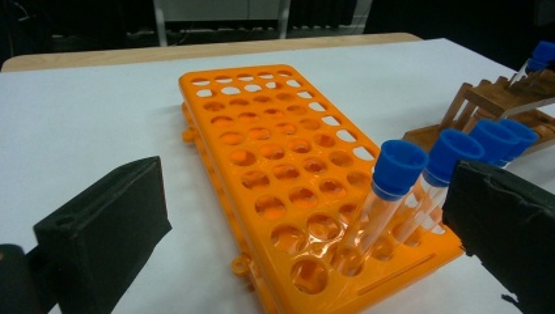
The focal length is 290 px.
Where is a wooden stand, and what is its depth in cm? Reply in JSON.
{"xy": [490, 101], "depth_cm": 22.8}
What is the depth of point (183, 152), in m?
0.263
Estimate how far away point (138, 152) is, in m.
0.255
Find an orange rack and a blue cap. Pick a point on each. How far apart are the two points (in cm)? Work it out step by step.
Orange rack: at (288, 155), depth ≈ 20.4 cm
Blue cap: at (401, 161), depth ≈ 10.2 cm
Offset across the image ≈ 3.7 cm
Depth offset = 20.4 − 10.2 = 10.2 cm
Straight-line distance = √(offset across the image² + depth offset²) = √(3.7² + 10.2²) = 10.9 cm
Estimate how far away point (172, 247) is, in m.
0.192
